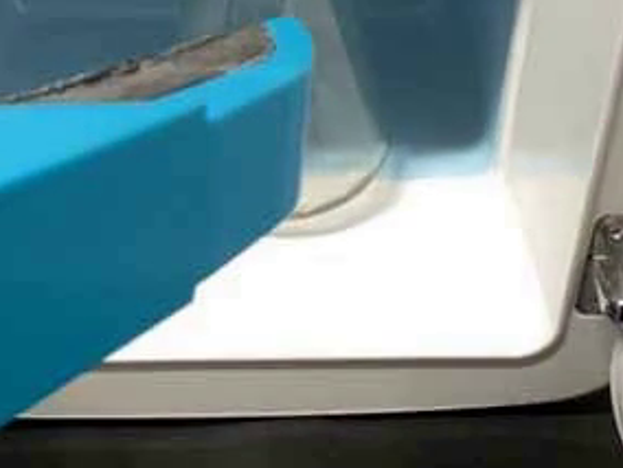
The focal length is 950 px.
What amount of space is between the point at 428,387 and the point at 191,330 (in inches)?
2.87

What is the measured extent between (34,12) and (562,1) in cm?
25.5

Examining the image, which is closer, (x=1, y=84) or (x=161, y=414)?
(x=161, y=414)

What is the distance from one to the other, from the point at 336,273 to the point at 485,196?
66mm

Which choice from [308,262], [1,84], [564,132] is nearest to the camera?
[564,132]

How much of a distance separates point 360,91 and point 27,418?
0.489 feet

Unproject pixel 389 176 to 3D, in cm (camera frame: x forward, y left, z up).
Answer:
(34.7, -2.8, 2.1)

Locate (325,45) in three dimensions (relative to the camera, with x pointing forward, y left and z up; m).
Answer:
(0.303, -0.005, 0.061)

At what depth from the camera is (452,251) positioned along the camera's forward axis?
315mm

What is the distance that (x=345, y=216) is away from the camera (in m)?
0.33

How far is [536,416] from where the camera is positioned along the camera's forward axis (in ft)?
0.99

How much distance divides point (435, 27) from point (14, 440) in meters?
0.25

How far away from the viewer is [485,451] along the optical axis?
11.48 inches

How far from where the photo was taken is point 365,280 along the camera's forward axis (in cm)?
30.6

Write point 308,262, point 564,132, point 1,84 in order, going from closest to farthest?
point 564,132 → point 308,262 → point 1,84

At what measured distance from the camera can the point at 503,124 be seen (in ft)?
1.07

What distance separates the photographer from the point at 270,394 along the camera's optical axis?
29.1 centimetres

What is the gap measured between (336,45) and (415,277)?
0.08 metres

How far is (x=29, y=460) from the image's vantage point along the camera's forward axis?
290mm

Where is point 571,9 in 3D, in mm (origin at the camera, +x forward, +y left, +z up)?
(257, -71, 61)

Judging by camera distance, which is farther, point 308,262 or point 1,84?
point 1,84

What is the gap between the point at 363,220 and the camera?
0.33m
